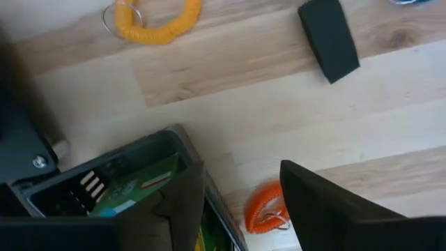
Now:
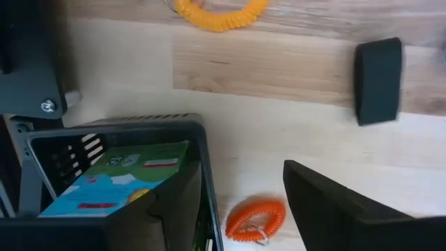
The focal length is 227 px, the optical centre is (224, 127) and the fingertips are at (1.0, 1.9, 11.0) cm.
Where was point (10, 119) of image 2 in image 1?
[13, 185]
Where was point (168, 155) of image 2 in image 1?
[161, 171]
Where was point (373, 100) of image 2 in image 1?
[331, 55]
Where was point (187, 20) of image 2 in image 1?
[136, 42]
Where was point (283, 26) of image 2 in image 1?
[225, 16]
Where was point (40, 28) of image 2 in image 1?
[8, 94]
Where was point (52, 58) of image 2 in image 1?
[29, 116]
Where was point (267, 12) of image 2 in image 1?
[206, 9]
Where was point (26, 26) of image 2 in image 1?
out of view
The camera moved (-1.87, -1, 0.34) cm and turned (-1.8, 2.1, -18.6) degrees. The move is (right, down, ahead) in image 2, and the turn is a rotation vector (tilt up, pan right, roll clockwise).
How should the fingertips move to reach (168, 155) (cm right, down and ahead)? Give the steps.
In image 1: (161, 171)
Lens distortion: small
With the camera's turn undone = (161, 171) rotated by (1.8, -2.1, 18.6) degrees = (143, 140)
Shift in x = 143 - 168 = -25 px
Pixels from centre = 143 - 224 = -81 px
Depth = (focal length · move right - pixels from centre · move ahead) / shift = (227 · (-1.87) - (-81) · 0.34) / (-25) = (-424.49 - (-27.54)) / (-25) = -396.95 / (-25) = 15.9 cm
Right of the camera = (x - centre x) · depth / focal length = (168 - 224) · 15.9 / 227 = -3.9 cm
Down from the camera = (y - centre y) · depth / focal length = (155 - 127) · 15.9 / 227 = 2.0 cm
Offset = (right, down, depth) - fingertips = (-3.9, 2.0, 15.9) - (1.0, 1.9, 11.0) = (-4.9, 0.1, 4.9) cm
Between the fingers? no
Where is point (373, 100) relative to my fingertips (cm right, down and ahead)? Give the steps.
In image 1: (331, 55)
Lens distortion: small
With the camera's turn undone = (331, 55) rotated by (1.8, -2.1, 18.6) degrees = (340, 85)
Shift in x = 340 - 373 = -33 px
Pixels from centre = 340 - 224 = 116 px
Depth = (focal length · move right - pixels from centre · move ahead) / shift = (227 · (-1.87) - 116 · 0.34) / (-33) = (-424.49 - 39.44) / (-33) = -463.93 / (-33) = 14.1 cm
Right of the camera = (x - centre x) · depth / focal length = (373 - 224) · 14.1 / 227 = 9.3 cm
Down from the camera = (y - centre y) · depth / focal length = (100 - 127) · 14.1 / 227 = -1.7 cm
Offset = (right, down, depth) - fingertips = (9.3, -1.7, 14.1) - (1.0, 1.9, 11.0) = (8.3, -3.6, 3.1) cm
Between the fingers? no
